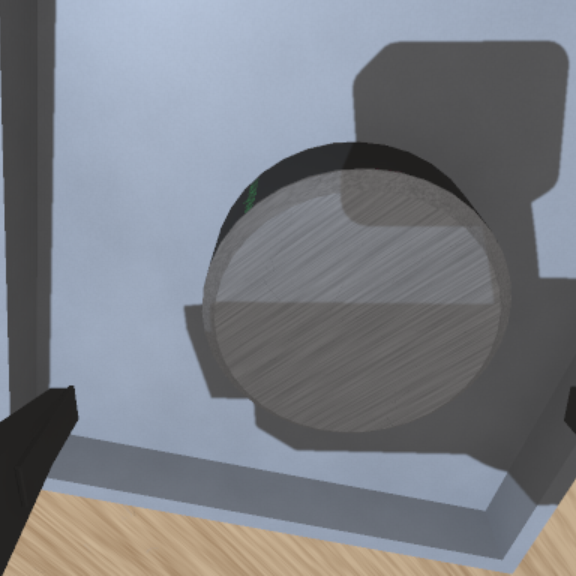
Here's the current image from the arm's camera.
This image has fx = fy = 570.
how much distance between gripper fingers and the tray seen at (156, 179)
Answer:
90 mm.
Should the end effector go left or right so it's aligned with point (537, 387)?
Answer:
Right.
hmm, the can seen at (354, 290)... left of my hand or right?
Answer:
Right.
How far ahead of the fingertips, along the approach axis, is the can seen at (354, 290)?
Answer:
33 mm.
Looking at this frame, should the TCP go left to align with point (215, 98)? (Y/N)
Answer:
Y.
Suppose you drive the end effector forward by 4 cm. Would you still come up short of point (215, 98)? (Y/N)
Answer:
Y.
